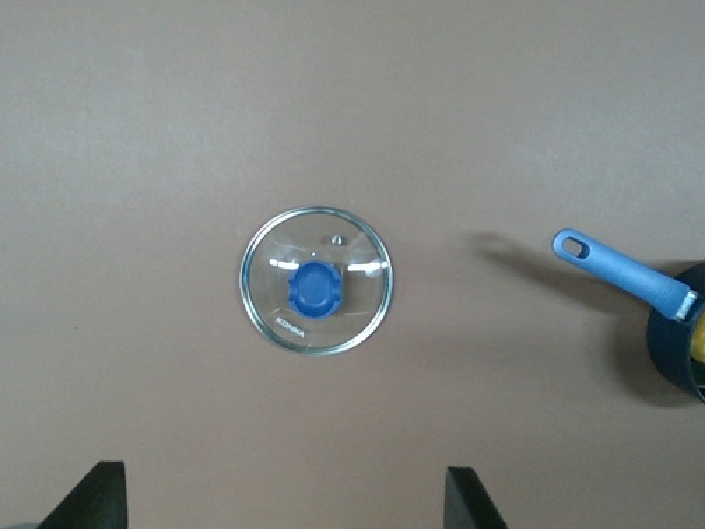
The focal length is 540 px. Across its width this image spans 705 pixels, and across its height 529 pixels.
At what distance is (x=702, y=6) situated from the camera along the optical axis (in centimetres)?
60.4

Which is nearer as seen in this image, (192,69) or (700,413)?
(192,69)

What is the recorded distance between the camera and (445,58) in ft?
1.959

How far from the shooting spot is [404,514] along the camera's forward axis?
25.96 inches

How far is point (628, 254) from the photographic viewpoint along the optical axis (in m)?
0.632

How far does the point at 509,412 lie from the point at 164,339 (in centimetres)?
41.8

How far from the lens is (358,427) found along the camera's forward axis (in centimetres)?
64.3

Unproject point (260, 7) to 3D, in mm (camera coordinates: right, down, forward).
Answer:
(-98, -272, 581)

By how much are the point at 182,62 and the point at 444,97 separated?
0.934ft

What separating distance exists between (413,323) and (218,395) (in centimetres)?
24.5

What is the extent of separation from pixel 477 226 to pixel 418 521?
368 millimetres

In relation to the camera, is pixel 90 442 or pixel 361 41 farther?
pixel 90 442

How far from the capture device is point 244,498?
0.648 meters

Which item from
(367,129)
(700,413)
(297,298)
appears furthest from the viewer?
(700,413)

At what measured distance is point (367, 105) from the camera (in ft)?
1.965

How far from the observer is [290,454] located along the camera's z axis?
2.111ft

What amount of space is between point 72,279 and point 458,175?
0.454 meters

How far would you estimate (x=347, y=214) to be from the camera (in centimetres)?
61.0

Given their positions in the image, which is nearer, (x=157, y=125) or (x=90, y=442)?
(x=157, y=125)

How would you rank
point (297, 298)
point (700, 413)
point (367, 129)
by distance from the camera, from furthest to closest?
point (700, 413)
point (367, 129)
point (297, 298)

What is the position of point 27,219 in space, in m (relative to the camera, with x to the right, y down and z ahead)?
(-0.370, -0.052, 0.595)

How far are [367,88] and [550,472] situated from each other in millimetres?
501

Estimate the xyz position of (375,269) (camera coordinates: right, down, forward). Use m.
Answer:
(0.026, 0.006, 0.620)
